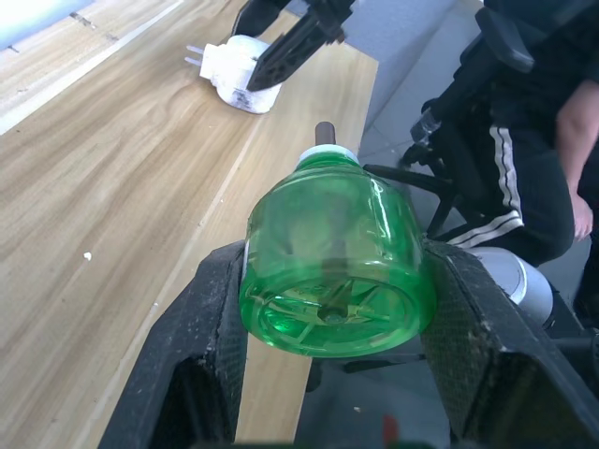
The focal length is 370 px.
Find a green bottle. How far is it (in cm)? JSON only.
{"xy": [338, 284], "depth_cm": 7.3}
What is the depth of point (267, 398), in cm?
20.0
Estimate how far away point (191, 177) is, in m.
0.27
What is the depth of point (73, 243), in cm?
21.2
